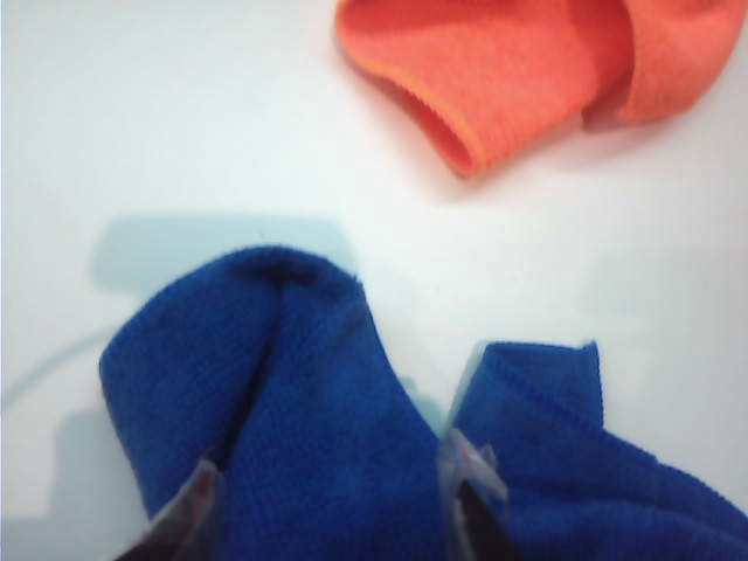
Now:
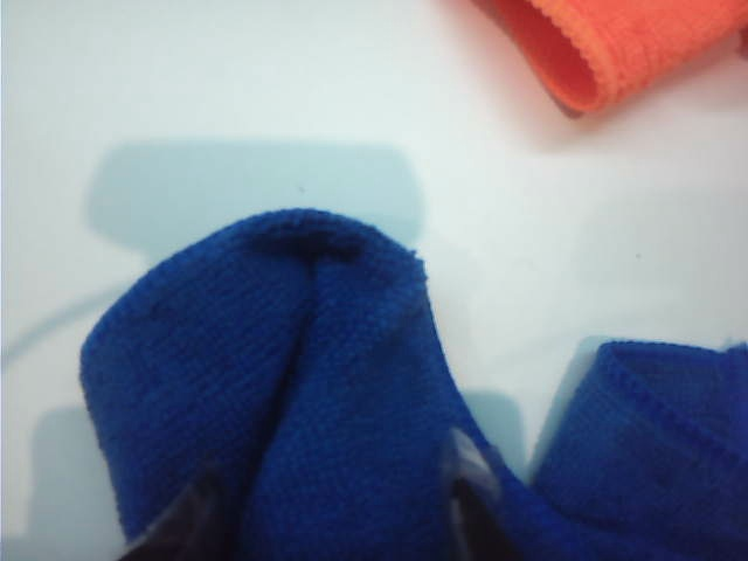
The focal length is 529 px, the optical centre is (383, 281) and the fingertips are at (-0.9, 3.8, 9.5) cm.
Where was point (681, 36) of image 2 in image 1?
[530, 122]
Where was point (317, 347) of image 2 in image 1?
[282, 349]
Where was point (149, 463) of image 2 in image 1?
[158, 434]
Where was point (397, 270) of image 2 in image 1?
[342, 290]
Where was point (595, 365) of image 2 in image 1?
[483, 360]
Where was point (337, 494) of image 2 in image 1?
[294, 454]
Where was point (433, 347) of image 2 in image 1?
[374, 349]
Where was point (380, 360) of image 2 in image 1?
[330, 358]
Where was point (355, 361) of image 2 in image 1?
[310, 358]
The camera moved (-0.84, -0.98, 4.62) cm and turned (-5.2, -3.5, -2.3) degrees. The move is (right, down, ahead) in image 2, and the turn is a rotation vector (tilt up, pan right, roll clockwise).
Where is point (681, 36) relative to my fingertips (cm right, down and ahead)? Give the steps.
Same point in image 1: (530, 122)
Lens distortion: small
With the camera's turn undone = (530, 122) rotated by (5.2, 3.5, 2.3) degrees = (579, 71)
Disparity in x = 579 - 681 = -102 px
Pixels from centre = 579 - 383 = 196 px
Depth = (focal length · move right - pixels from centre · move ahead) / disparity = (529 · (-0.84) - 196 · 4.62) / (-102) = (-444.36 - 905.52) / (-102) = -1349.88 / (-102) = 13.2 cm
Right of the camera = (x - centre x) · depth / focal length = (681 - 383) · 13.2 / 529 = 7.4 cm
Down from the camera = (y - centre y) · depth / focal length = (36 - 281) · 13.2 / 529 = -6.1 cm
Offset = (right, down, depth) - fingertips = (7.4, -6.1, 13.2) - (-0.9, 3.8, 9.5) = (8.3, -9.9, 3.7) cm
If I closed now, would that point be between the fingertips? no
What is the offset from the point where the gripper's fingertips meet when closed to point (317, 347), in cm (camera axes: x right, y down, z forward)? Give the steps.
Same point in image 1: (282, 349)
Lens distortion: small
With the camera's turn undone = (282, 349) rotated by (5.2, 3.5, 2.3) degrees = (314, 297)
Disparity in y = 297 - 347 = -50 px
Pixels from centre = 297 - 281 = 16 px
Depth = (focal length · move down - pixels from centre · move ahead) / disparity = (529 · (-0.98) - 16 · 4.62) / (-50) = (-518.42 - 73.92) / (-50) = -592.34 / (-50) = 11.8 cm
Right of the camera = (x - centre x) · depth / focal length = (317 - 383) · 11.8 / 529 = -1.5 cm
Down from the camera = (y - centre y) · depth / focal length = (347 - 281) · 11.8 / 529 = 1.5 cm
Offset = (right, down, depth) - fingertips = (-1.5, 1.5, 11.8) - (-0.9, 3.8, 9.5) = (-0.6, -2.3, 2.3) cm
If I closed now, would that point be between the fingertips? no
